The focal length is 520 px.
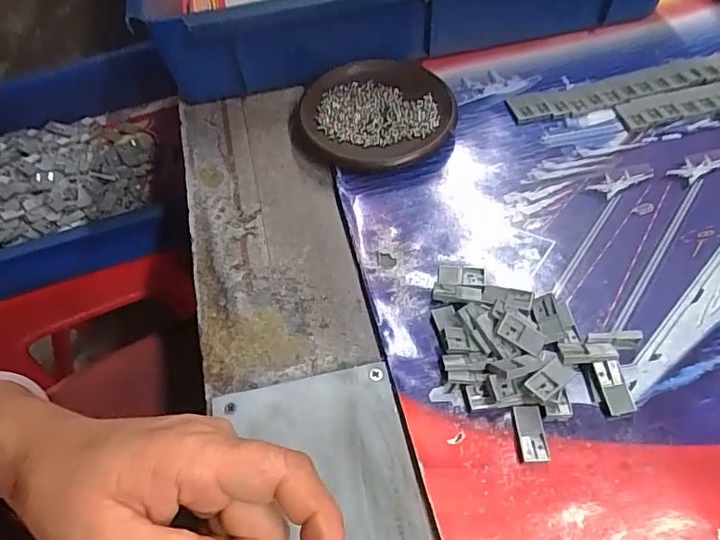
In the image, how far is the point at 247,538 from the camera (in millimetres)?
196

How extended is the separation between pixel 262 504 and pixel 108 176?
514 millimetres

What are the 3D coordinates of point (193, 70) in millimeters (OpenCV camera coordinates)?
(-122, -146, 383)

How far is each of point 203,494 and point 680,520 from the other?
0.21 metres

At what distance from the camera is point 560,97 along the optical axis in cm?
38.6

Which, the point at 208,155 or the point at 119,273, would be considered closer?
the point at 208,155

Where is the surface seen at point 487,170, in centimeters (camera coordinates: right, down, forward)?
(8.8, -6.8, 35.8)

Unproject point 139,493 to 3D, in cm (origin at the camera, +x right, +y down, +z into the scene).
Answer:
(-7.9, 8.0, 18.5)

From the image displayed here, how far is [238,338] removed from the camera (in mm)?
301

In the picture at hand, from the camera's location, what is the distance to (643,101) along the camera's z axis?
37.8 centimetres

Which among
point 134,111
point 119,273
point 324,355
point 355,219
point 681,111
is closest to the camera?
point 324,355

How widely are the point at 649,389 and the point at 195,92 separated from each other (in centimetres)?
36.9

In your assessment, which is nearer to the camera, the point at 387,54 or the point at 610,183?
the point at 610,183

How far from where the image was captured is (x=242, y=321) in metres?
0.31

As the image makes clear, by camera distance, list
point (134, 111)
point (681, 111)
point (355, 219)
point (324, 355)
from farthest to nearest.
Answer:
point (134, 111) → point (681, 111) → point (355, 219) → point (324, 355)

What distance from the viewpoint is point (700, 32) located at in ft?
1.39

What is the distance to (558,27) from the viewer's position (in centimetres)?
42.5

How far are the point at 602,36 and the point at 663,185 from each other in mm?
160

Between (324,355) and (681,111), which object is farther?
(681,111)

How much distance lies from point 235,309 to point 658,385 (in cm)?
23.7

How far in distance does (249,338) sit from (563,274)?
0.619 feet

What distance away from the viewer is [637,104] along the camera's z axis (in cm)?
37.7

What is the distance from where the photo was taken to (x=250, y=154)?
0.38 metres
